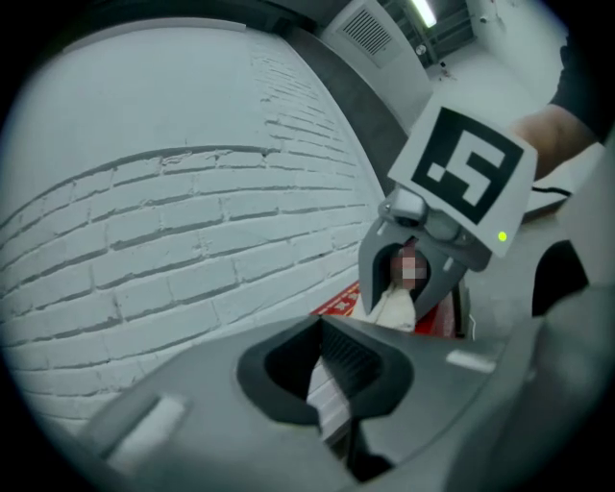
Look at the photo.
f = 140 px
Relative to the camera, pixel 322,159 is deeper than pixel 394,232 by 34.0 centimetres.
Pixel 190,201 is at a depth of 23.0 centimetres.
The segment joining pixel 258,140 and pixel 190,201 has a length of 24.6 centimetres.
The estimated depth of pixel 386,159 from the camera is 53.0 centimetres.
